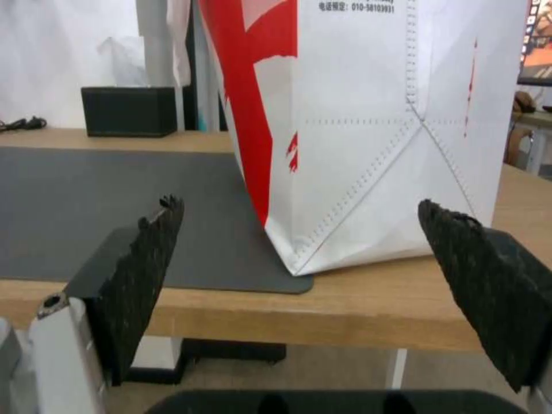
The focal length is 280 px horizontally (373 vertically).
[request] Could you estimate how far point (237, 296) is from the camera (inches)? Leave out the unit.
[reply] 8.2
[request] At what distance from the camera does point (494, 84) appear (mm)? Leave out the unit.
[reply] 217
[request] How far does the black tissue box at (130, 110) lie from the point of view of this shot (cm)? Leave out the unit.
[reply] 72.7
